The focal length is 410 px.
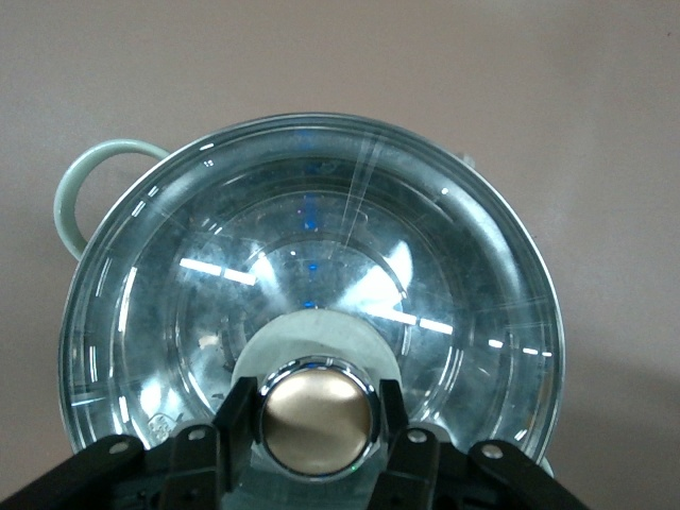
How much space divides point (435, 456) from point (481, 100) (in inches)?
11.86

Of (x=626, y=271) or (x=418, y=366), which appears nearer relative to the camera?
(x=418, y=366)

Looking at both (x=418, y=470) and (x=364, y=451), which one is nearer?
(x=418, y=470)

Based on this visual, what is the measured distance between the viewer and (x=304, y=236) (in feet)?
0.703

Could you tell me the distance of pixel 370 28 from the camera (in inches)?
12.80

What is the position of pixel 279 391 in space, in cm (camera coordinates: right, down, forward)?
(-2.1, 4.3, 13.4)

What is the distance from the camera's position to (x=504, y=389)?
0.208 metres

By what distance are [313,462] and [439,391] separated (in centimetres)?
10.5

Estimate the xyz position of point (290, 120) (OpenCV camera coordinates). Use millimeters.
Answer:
(-24, -63, 186)

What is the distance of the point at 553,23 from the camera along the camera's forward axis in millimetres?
332

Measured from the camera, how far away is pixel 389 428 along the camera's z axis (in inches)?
4.98

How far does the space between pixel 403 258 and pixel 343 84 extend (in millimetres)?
179

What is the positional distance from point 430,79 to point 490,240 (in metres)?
0.189

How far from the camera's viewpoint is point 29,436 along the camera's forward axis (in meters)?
0.323

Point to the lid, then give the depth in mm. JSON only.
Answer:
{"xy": [319, 244], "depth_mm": 215}

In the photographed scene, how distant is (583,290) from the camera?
342mm

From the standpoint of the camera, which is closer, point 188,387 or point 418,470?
point 418,470

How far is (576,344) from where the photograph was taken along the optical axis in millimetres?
343
